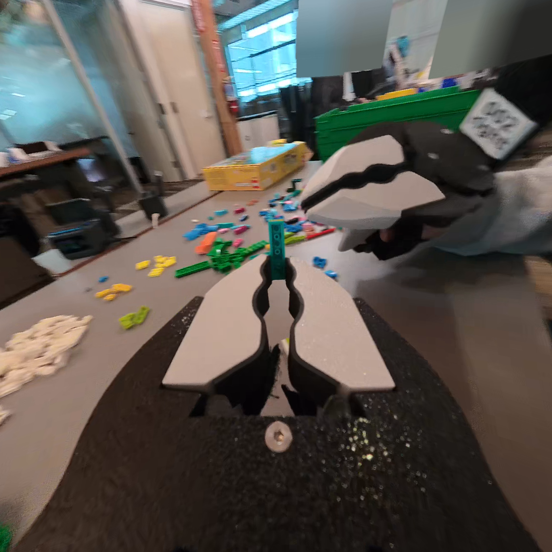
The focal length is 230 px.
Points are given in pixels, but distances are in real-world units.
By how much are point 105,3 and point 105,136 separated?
66.92 inches

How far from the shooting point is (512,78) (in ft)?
0.462

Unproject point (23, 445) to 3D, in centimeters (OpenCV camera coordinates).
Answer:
(-18.4, 12.3, 16.9)

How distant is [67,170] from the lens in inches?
52.25

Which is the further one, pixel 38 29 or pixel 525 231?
pixel 38 29

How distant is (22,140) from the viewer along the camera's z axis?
262.0 cm

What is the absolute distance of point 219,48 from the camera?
2941 mm

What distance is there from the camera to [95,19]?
3287 mm

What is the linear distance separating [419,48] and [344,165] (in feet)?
22.567

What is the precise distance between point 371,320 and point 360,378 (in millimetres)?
26

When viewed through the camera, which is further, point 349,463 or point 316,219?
point 316,219

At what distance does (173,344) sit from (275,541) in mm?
54

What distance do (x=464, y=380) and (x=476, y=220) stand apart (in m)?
0.156

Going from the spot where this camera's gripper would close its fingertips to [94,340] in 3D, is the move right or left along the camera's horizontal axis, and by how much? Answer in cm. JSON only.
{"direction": "left", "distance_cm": 19.4}

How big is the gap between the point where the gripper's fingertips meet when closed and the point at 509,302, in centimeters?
20.9

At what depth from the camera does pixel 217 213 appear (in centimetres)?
48.8

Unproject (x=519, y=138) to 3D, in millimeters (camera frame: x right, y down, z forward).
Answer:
(160, -90, 152)

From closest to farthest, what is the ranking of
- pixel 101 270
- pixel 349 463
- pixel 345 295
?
1. pixel 349 463
2. pixel 345 295
3. pixel 101 270

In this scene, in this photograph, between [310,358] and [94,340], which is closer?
[310,358]

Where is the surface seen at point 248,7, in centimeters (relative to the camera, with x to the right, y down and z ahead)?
(-50.6, -500.2, 431.6)

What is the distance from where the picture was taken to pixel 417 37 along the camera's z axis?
4.544 metres

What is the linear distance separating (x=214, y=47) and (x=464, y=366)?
4078mm

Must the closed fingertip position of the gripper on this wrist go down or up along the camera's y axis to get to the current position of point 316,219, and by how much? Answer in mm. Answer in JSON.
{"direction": "up", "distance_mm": 24}

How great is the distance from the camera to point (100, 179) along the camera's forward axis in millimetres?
3489

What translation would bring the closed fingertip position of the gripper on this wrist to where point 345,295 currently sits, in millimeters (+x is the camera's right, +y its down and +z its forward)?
(28, 18, -47)

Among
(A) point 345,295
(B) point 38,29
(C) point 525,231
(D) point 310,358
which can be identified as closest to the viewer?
(D) point 310,358

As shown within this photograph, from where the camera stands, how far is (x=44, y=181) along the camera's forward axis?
1.255 meters
